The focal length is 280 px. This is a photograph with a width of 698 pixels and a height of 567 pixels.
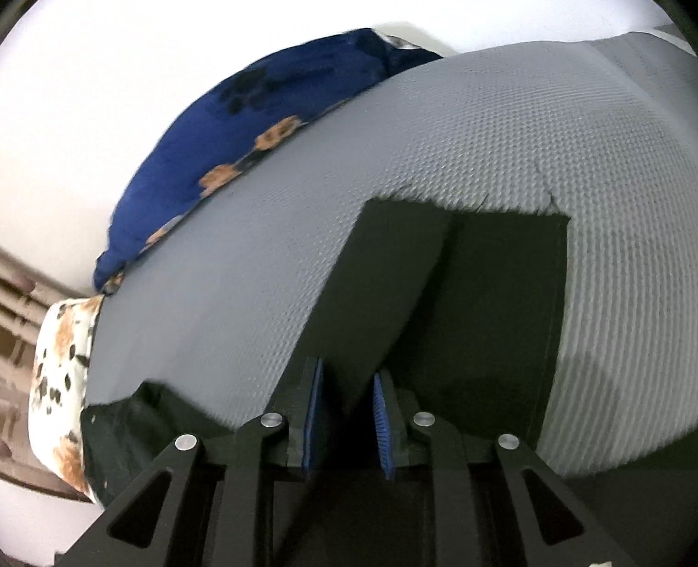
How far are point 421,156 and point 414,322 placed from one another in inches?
4.63

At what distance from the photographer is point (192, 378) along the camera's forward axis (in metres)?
0.21

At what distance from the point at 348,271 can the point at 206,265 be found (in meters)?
0.19

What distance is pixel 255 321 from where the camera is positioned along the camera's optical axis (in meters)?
0.19

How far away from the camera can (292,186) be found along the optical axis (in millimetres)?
244

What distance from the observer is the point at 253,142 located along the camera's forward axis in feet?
0.93

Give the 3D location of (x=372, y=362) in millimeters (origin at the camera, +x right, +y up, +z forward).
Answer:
(11, -36, 124)

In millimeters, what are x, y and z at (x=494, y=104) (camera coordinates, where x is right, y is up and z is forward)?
(111, 137, 164)

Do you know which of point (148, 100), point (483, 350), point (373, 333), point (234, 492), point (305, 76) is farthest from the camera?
point (148, 100)

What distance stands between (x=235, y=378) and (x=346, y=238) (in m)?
0.12

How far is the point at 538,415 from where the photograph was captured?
8.4cm

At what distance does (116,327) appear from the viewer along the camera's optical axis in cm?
42.4

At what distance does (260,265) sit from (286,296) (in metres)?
0.05

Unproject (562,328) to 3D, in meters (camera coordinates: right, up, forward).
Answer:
(0.090, -0.018, 0.094)

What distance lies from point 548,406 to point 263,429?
105 mm

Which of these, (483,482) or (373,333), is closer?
(483,482)

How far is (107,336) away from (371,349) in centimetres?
65.5

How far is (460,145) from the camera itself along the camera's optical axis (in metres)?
0.16

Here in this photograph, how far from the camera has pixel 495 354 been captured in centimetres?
10.5

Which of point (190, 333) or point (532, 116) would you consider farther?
point (190, 333)

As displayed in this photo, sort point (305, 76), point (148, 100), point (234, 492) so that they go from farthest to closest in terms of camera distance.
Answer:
point (148, 100), point (305, 76), point (234, 492)

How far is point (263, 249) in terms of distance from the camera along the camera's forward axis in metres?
0.22
